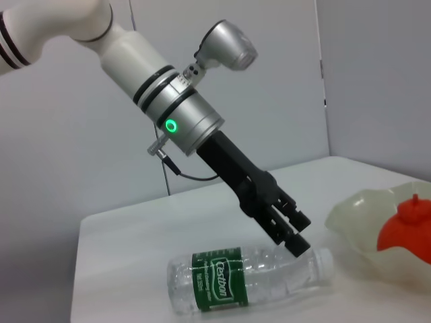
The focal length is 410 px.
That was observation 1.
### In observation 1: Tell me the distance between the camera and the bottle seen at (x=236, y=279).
43.0 centimeters

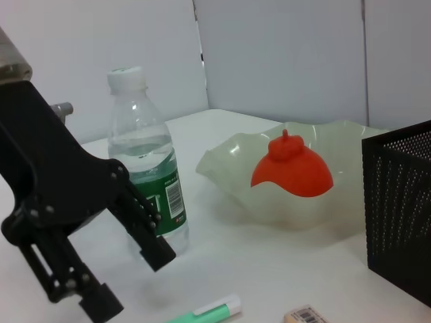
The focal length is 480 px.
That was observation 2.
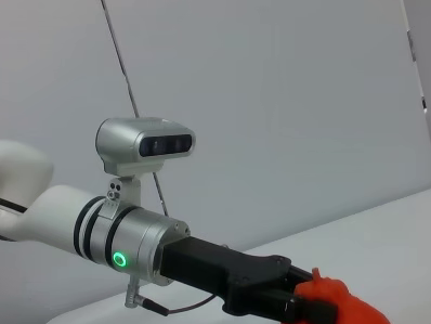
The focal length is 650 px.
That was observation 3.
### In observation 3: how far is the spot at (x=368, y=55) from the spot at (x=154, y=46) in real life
30.3 centimeters

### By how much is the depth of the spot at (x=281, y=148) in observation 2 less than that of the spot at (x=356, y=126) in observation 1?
40.3 centimeters

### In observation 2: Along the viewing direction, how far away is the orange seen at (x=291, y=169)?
47.8 centimeters

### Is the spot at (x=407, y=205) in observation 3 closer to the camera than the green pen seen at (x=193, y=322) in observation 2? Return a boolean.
false

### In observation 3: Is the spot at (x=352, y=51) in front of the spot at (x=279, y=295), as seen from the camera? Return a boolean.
false

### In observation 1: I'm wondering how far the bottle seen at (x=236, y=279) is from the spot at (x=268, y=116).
56.1 centimeters

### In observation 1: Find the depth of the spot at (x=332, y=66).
91.1 centimeters

